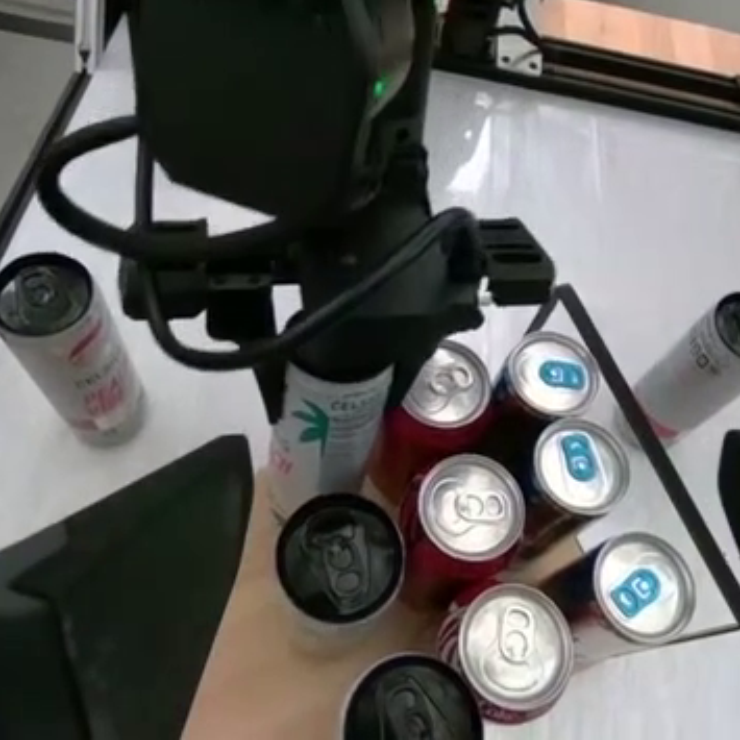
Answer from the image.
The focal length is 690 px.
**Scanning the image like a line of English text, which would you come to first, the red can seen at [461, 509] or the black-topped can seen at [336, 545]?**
The black-topped can.

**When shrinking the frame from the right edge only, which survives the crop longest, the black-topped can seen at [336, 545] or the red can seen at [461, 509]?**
The black-topped can.

